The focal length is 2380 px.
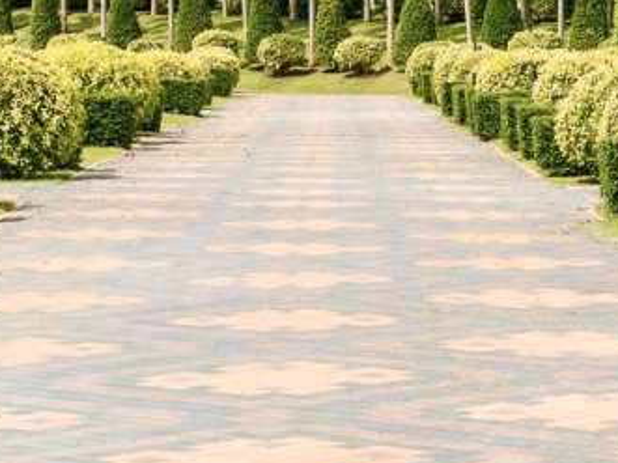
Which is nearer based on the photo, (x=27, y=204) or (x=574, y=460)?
(x=574, y=460)

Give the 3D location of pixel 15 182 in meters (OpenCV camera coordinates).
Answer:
(-3.43, -0.58, 27.82)

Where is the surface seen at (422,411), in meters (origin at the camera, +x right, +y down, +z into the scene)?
(0.55, 0.87, 11.49)

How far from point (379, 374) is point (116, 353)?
5.54ft

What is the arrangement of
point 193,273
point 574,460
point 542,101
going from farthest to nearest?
point 542,101
point 193,273
point 574,460

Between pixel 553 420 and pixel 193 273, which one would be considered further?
pixel 193 273

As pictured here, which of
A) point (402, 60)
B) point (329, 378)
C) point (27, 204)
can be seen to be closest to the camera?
point (329, 378)

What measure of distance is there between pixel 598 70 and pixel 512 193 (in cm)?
319

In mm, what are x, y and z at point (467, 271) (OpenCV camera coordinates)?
(1178, 298, 17705)

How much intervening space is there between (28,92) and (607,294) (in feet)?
45.0

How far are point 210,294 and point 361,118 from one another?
33.6 meters

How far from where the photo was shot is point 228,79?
206 feet

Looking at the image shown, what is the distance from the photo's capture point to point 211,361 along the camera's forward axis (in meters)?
13.2

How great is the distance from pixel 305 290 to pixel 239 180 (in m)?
12.0

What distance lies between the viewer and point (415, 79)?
65.0 meters

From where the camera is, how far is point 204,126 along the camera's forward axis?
44.5 metres

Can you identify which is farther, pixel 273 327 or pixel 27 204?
pixel 27 204

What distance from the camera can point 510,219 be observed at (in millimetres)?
22488

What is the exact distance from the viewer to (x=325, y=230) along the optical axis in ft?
69.7

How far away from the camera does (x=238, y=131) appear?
139 ft

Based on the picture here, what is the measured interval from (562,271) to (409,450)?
738cm

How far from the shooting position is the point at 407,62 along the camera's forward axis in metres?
69.2

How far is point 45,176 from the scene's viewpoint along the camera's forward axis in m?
28.5
